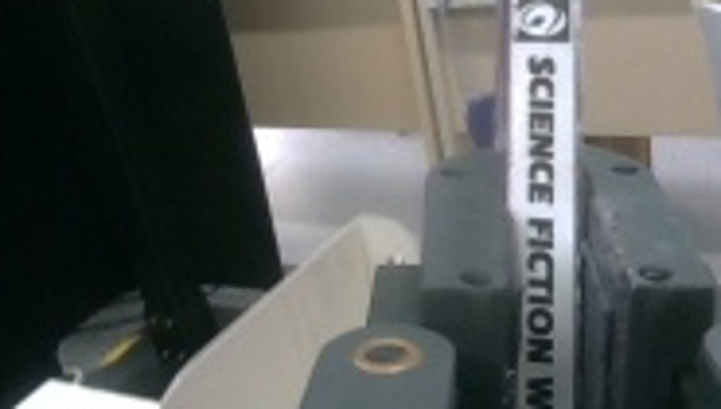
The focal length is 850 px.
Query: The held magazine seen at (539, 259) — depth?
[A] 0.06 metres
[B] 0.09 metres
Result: B
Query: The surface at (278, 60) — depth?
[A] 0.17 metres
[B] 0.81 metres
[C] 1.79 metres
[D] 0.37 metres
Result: C
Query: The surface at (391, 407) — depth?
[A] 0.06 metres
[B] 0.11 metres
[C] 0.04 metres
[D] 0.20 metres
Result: A
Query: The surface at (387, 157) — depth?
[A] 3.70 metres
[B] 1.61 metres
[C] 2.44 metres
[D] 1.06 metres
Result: C
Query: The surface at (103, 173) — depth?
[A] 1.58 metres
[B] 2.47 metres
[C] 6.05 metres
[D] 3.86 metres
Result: A
